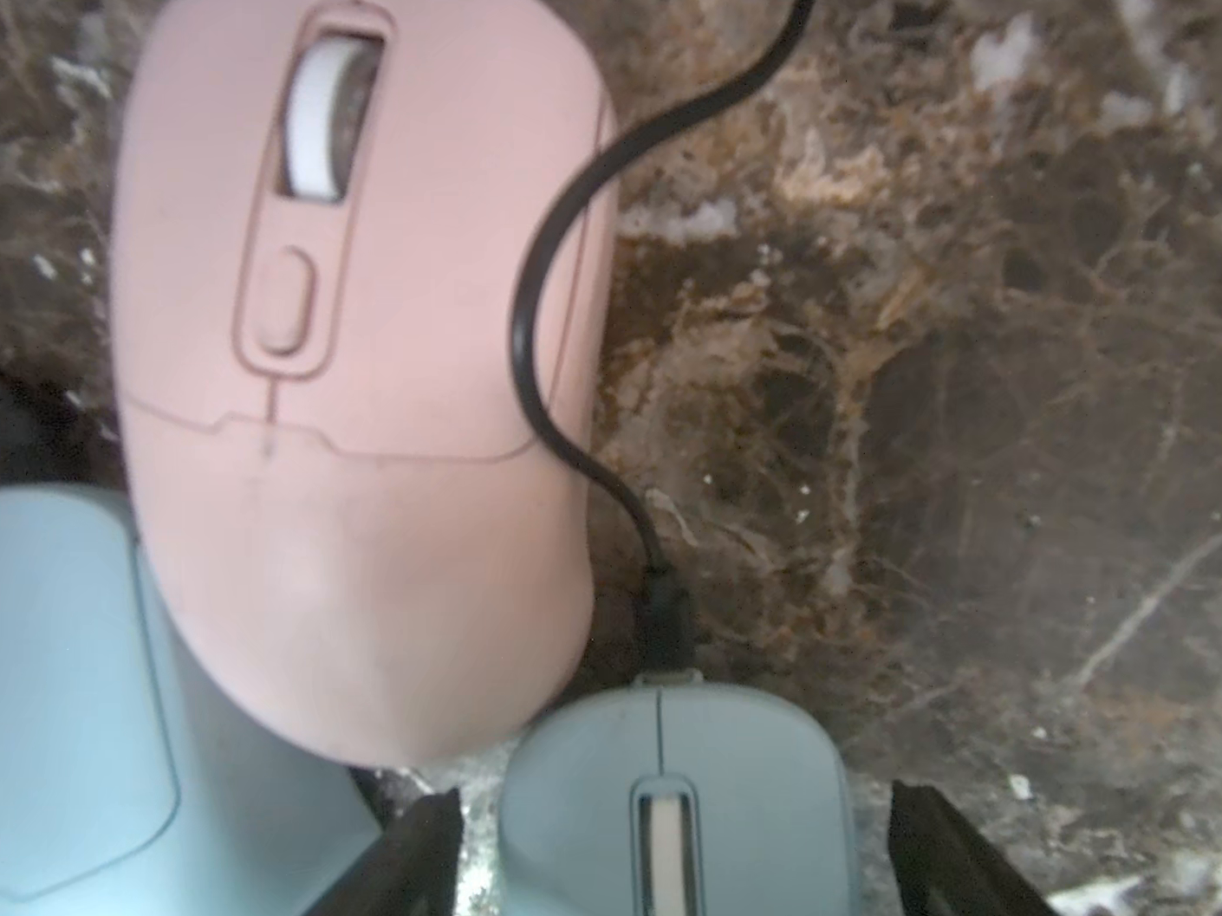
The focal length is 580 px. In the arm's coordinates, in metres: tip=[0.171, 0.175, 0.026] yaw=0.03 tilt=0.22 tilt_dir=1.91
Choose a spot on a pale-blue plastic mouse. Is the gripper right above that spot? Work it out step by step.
Pale-blue plastic mouse: at (672, 875)
Going straight down, the gripper lands at: (680, 822)
Error right in the picture ≈ -0.001 m
Error up in the picture ≈ 0.001 m
Picture right, in the arm's axes = (cos(yaw), sin(yaw)) = (cos(0.03), sin(0.03)) = (1.000, 0.030)
Picture up, in the arm's axes = (-sin(yaw), cos(yaw)) = (-0.030, 1.000)
Move = error right × picture right + error up × picture up = -0.001 × (1.000, 0.030) + 0.001 × (-0.030, 1.000) = (-0.001, 0.001) m
Target = tip + move = (0.171, 0.175) + (-0.001, 0.001) = (0.170, 0.176) m
Length of the move = √((-0.001)² + 0.001²) = 0.001 m
Lined up (within 0.02 m)? 0.001 < 0.02, so yes
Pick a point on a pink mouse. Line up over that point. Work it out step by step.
Pink mouse: at (362, 380)
Going straight down, the gripper lands at: (680, 822)
Error right in the picture ≈ -0.032 m
Error up in the picture ≈ 0.068 m
Picture right, in the arm's axes = (cos(yaw), sin(yaw)) = (cos(0.03), sin(0.03)) = (1.000, 0.030)
Picture up, in the arm's axes = (-sin(yaw), cos(yaw)) = (-0.030, 1.000)
Move = error right × picture right + error up × picture up = -0.032 × (1.000, 0.030) + 0.068 × (-0.030, 1.000) = (-0.034, 0.067) m
Target = tip + move = (0.171, 0.175) + (-0.034, 0.067) = (0.137, 0.242) m
Length of the move = √((-0.034)² + 0.067²) = 0.075 m
Lined up before the move (within 0.02 m)? 0.075 ≥ 0.02, so no
